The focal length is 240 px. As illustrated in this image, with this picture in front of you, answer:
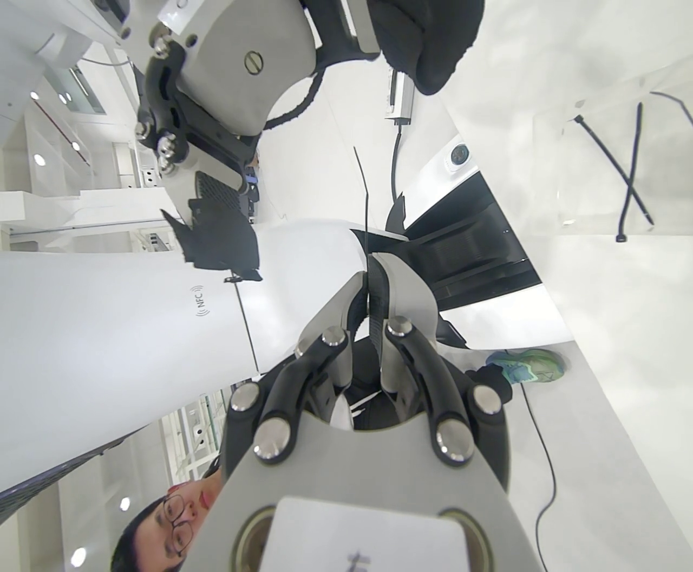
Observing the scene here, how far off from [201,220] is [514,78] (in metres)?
0.285

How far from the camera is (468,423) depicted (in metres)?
0.060

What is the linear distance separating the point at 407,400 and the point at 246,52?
0.477 ft

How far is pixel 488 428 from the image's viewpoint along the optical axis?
0.064 m

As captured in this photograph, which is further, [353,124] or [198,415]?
[198,415]

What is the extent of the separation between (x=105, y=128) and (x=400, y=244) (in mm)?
6191

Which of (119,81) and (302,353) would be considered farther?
(119,81)

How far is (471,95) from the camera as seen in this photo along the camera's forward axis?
25.8 cm

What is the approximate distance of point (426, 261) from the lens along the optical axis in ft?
2.349

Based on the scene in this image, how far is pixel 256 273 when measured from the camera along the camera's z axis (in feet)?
0.340

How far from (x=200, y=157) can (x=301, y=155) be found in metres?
2.767

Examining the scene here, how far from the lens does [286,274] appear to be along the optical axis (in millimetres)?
335

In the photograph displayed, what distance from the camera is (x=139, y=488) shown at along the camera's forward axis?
11.259 feet

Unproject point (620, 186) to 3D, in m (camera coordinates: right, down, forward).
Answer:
(0.188, -0.061, 0.180)

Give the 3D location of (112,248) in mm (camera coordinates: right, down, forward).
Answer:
(-4494, -326, 4250)

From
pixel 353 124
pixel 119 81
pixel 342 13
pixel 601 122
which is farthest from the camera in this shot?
pixel 119 81

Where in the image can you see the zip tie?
(367, 224)

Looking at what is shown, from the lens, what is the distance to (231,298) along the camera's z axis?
0.301 meters
